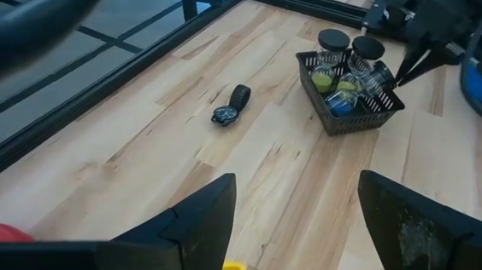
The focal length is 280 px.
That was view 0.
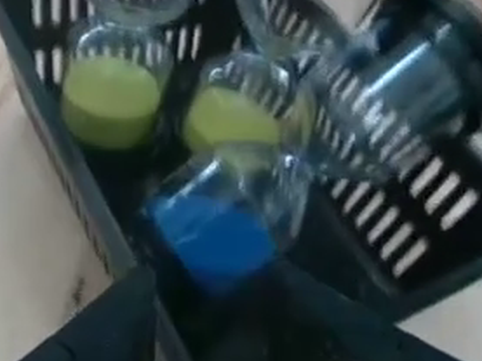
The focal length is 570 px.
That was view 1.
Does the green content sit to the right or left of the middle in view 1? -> left
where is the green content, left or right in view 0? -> right
